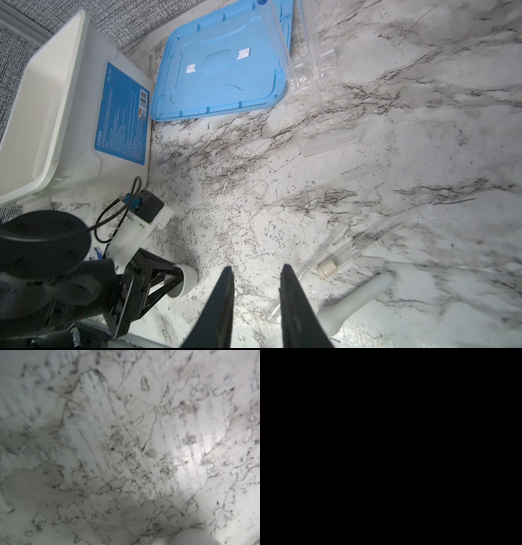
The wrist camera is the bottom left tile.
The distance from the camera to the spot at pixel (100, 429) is 8.0 centimeters.
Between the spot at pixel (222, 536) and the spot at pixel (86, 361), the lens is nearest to the spot at pixel (86, 361).
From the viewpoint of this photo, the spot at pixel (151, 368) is 7.3 centimeters away.
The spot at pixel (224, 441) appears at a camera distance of 8.1 centimeters.
